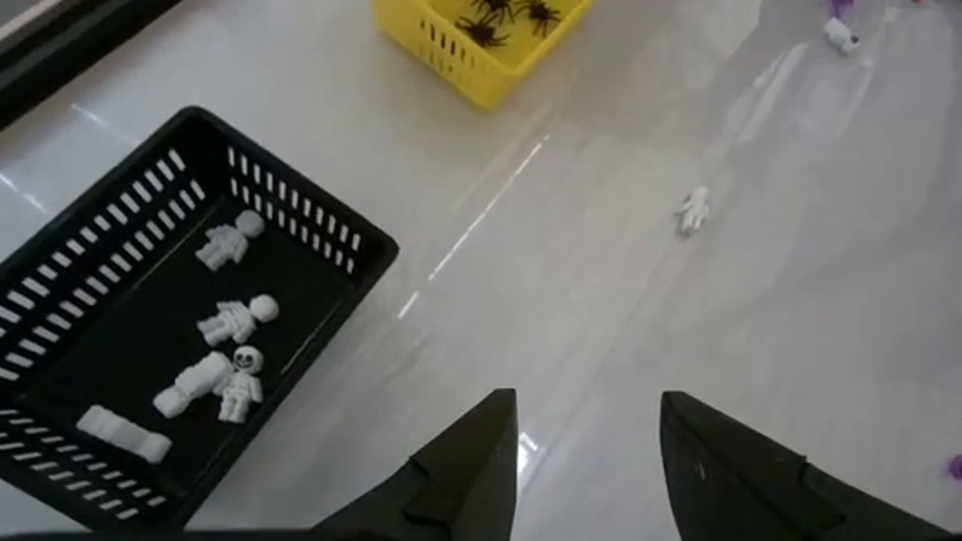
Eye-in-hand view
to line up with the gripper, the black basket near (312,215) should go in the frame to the right.
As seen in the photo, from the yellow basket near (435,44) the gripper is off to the right.
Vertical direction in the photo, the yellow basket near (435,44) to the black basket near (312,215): down.
